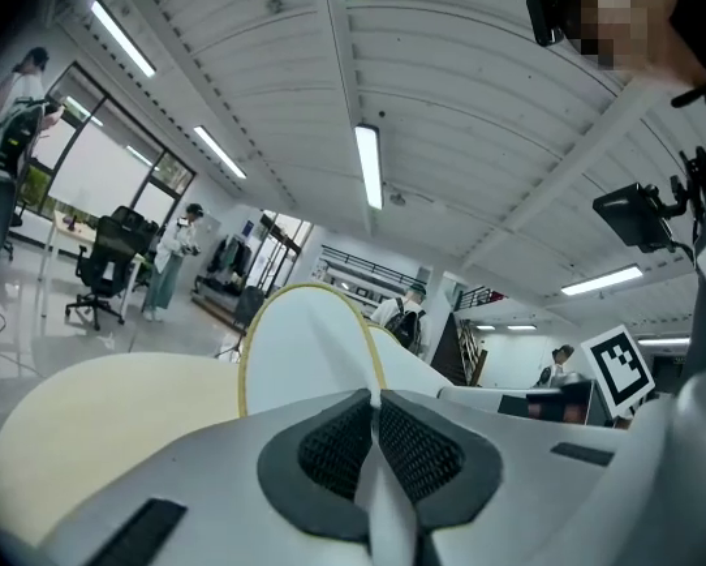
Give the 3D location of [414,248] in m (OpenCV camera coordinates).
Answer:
(1.253, -0.718, 3.865)

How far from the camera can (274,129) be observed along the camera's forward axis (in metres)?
2.28

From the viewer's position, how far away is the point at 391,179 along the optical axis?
2453mm

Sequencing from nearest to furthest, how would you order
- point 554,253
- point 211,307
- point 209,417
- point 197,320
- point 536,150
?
point 209,417
point 536,150
point 554,253
point 197,320
point 211,307

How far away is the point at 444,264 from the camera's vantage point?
3.65 m

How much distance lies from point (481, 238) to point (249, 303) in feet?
11.01

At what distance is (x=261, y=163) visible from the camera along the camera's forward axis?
10.165 ft

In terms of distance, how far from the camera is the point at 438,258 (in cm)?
370.3

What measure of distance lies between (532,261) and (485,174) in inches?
73.33

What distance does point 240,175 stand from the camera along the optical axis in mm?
3036

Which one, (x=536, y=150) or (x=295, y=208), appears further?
(x=295, y=208)

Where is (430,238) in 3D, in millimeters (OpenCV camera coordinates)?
(1424, -852, 3441)

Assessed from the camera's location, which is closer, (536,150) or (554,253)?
(536,150)

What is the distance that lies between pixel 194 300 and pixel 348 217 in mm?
3795

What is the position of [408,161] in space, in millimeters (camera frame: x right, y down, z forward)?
(603, -1408, 2010)

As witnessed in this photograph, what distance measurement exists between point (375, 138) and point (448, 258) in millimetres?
2852

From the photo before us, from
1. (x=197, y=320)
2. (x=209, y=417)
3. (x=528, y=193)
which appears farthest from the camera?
(x=197, y=320)

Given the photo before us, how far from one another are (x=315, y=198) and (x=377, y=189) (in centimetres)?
204.1

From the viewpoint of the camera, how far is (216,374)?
60.3 centimetres

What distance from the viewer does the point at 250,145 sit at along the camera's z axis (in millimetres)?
2719

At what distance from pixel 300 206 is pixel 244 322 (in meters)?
3.29

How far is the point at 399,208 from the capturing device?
299.6cm

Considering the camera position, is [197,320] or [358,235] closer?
[197,320]
